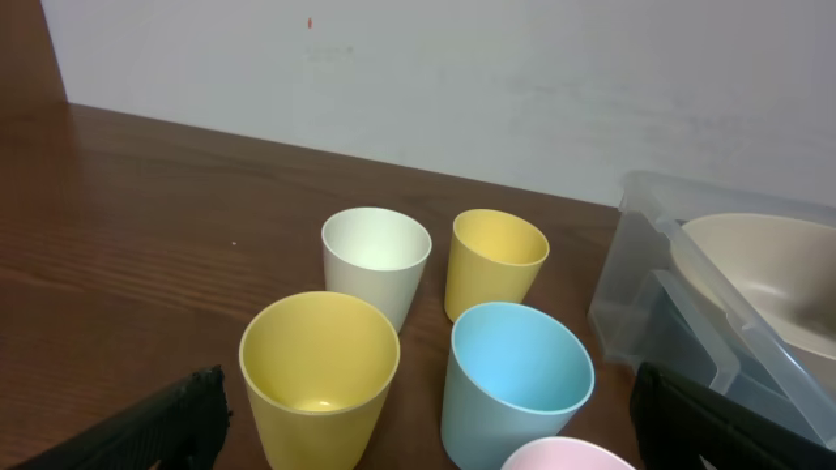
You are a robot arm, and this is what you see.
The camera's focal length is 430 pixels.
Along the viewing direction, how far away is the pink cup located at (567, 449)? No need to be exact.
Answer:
From the viewpoint of this photo, the pink cup located at (567, 449) is 202 millimetres away.
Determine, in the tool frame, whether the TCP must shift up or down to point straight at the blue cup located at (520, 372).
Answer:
In the tool frame, the vertical direction toward the blue cup located at (520, 372) is down.
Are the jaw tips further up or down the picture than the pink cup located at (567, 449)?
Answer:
In the picture, the jaw tips appear further up.
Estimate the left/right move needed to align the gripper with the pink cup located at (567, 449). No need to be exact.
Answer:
Lining my fingers up with the pink cup located at (567, 449) takes a sideways move of 71 millimetres right.
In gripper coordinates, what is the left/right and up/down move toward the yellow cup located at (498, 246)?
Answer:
The in-plane displacement from the gripper axis to the yellow cup located at (498, 246) amounts to 66 millimetres right and 93 millimetres down.
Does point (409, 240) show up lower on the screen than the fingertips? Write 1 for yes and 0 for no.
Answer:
0.
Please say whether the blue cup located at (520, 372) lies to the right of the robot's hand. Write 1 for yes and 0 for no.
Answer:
1
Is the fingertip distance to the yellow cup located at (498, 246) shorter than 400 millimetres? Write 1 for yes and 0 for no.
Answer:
1
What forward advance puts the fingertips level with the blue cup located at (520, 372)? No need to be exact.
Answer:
The forward offset of the blue cup located at (520, 372) from the gripper's fingertips along the gripper's axis is 134 millimetres.
